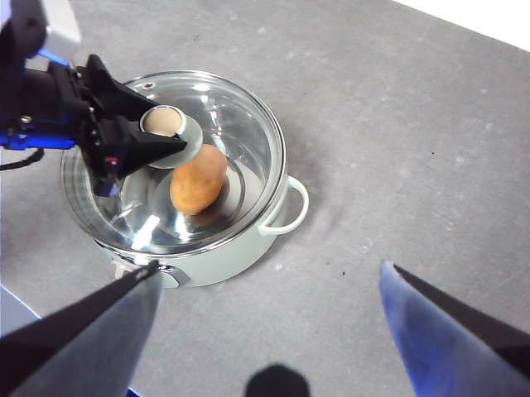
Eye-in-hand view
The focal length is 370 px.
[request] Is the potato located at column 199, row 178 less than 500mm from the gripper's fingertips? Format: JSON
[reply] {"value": true}
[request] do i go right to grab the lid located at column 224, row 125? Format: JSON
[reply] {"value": false}
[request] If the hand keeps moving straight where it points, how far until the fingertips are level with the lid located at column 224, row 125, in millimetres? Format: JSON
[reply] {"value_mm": 362}
